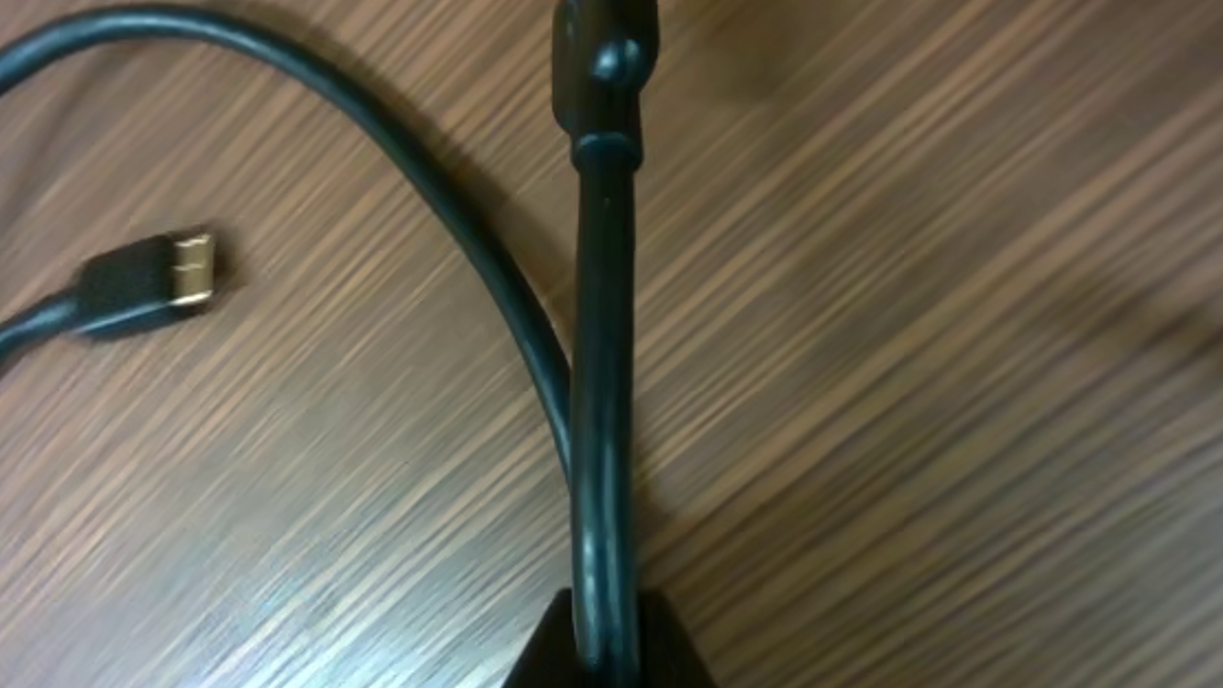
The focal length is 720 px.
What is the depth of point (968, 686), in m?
0.09
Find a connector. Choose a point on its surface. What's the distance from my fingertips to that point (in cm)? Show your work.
Where the fingertips would meet: pixel (613, 625), depth ≈ 9.5 cm
Connector: pixel (146, 284), depth ≈ 12.4 cm
Forward = object depth − fingertip depth = 12.4 − 9.5 = 2.9 cm
Right of the fingertips ≈ -8.2 cm
Down from the fingertips ≈ -4.9 cm
Total distance = √(forward² + right² + down²) = √(2.9² + (-8.2)² + (-4.9)²) = 10.0 cm
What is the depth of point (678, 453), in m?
0.10
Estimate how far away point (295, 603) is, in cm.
11.6
